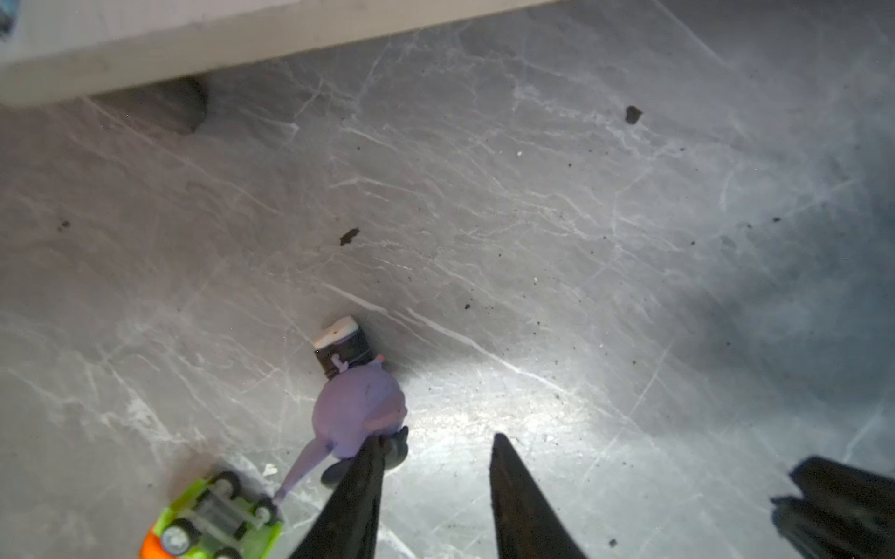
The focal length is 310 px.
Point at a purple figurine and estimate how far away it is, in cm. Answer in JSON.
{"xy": [359, 408], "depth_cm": 11.3}
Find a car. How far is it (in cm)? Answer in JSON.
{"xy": [216, 522], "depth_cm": 13.6}
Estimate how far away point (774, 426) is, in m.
0.142
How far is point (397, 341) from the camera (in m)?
0.146
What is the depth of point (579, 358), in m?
0.143
